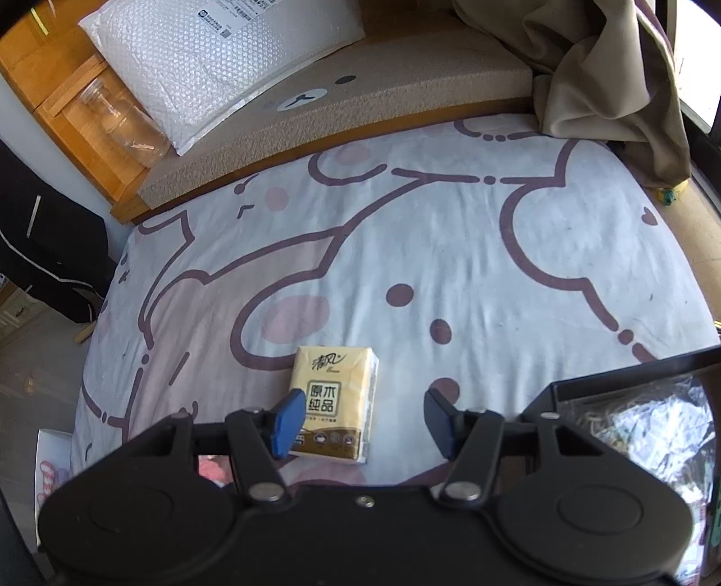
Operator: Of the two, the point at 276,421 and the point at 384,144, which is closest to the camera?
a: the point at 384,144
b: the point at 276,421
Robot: b
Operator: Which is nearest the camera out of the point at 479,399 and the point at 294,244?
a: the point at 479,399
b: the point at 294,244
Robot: a
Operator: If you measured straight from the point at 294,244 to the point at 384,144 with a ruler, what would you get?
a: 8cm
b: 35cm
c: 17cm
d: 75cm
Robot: c
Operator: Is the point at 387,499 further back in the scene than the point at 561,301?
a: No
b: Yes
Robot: a
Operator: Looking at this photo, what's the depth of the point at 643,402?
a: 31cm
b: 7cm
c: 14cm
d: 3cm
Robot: c
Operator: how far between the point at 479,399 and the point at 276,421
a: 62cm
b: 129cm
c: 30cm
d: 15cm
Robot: d
